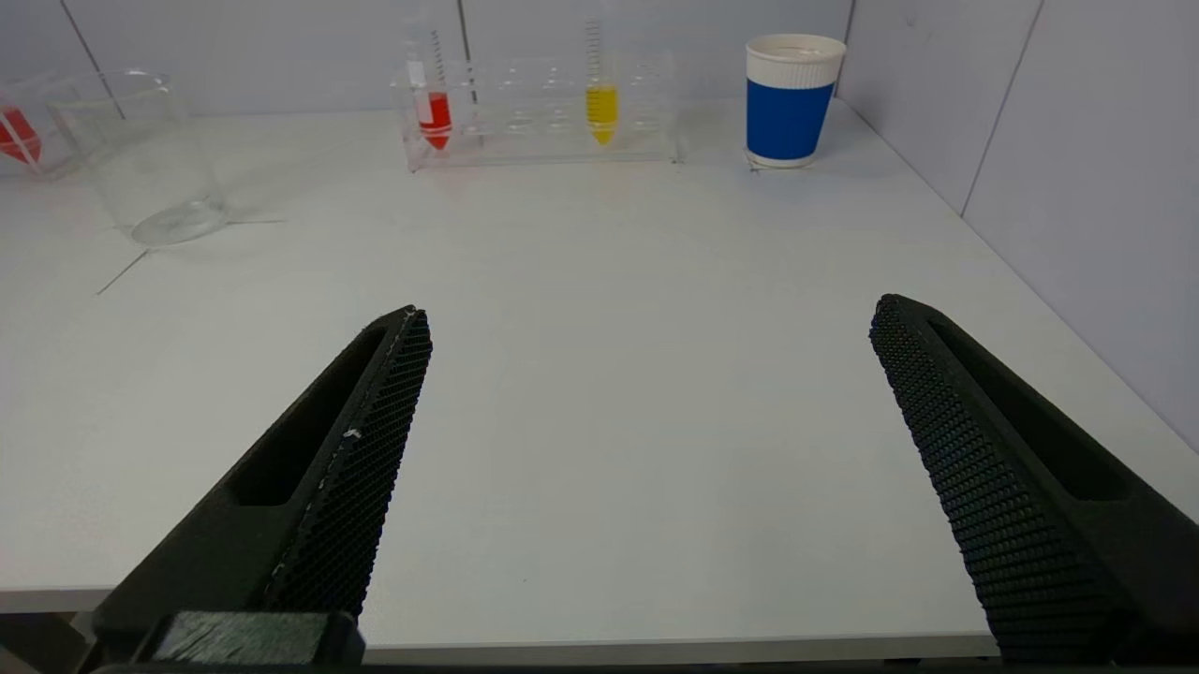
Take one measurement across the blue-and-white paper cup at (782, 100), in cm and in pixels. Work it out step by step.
Real size: about 6.4 cm
Edges: (747, 100), (829, 100)
Size in pixels = 829 - 747 = 82 px
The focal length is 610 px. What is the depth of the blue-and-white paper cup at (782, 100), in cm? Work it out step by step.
Depth = focal length * real size / size in pixels = 610 * 6.4 / 82 = 47.6 cm
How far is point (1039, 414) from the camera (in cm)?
8.5
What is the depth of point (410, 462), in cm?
28.0
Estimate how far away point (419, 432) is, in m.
0.294
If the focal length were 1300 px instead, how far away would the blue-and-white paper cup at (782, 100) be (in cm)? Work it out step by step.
Depth = focal length * real size / size in pixels = 1300 * 6.4 / 82 = 101.5 cm
